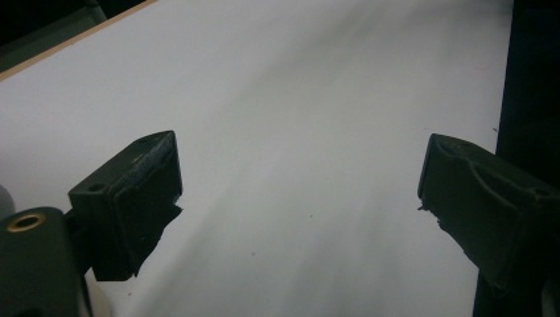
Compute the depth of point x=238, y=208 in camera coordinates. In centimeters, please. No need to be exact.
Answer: 17
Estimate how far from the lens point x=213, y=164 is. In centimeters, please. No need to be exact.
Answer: 19
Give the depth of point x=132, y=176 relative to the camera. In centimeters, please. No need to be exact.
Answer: 7
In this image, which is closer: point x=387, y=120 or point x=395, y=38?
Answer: point x=387, y=120
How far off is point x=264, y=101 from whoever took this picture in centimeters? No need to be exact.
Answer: 24
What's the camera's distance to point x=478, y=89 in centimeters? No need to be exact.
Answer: 21
